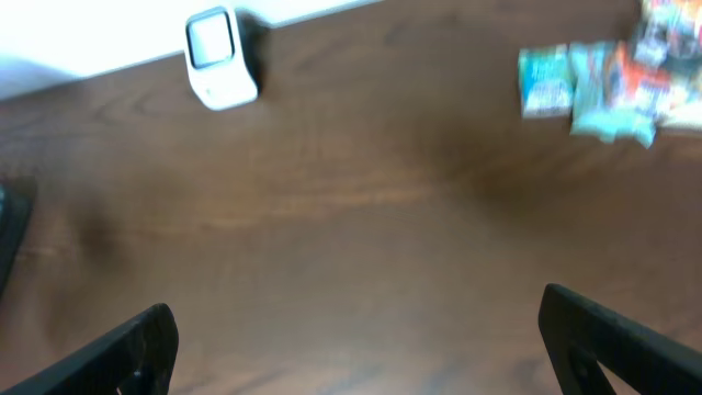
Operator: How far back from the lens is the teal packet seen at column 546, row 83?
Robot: 415 mm
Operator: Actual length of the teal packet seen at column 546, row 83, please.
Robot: 84 mm
